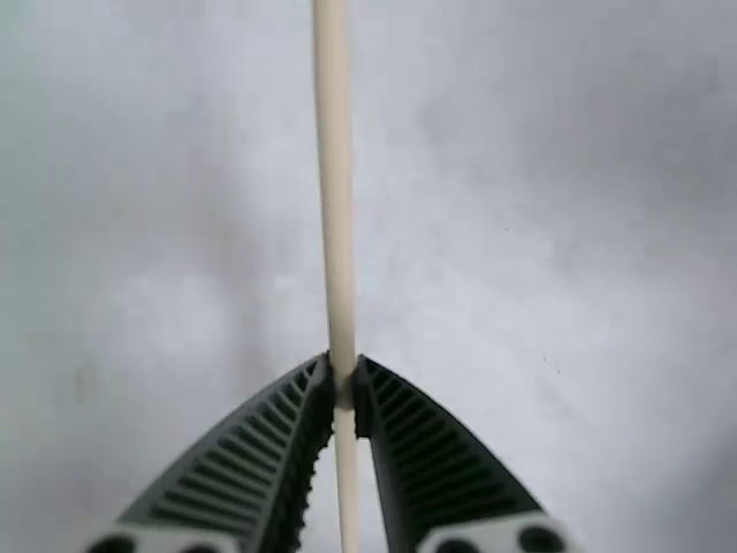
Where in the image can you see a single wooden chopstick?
(335,173)

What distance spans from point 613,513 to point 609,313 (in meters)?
0.13

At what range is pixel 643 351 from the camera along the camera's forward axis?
170mm

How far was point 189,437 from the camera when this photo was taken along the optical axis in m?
0.18

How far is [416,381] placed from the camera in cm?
17.1

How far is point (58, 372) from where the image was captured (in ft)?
0.53

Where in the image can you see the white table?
(598, 229)

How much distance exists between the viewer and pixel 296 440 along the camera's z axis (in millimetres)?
99

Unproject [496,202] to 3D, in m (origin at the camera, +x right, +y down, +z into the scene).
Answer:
(0.035, -0.017, 0.132)

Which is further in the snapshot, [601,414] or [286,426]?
[601,414]

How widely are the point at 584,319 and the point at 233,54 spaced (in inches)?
4.82

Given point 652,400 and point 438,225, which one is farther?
point 652,400

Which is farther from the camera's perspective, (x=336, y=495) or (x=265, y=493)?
(x=336, y=495)

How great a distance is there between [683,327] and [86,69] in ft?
0.58

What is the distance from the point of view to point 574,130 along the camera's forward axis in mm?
121

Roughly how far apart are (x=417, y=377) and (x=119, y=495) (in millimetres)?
126

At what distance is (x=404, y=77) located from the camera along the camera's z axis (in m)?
0.11

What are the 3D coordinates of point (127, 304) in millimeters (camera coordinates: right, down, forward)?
(-64, 10, 147)

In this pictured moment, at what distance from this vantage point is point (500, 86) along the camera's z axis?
0.11m
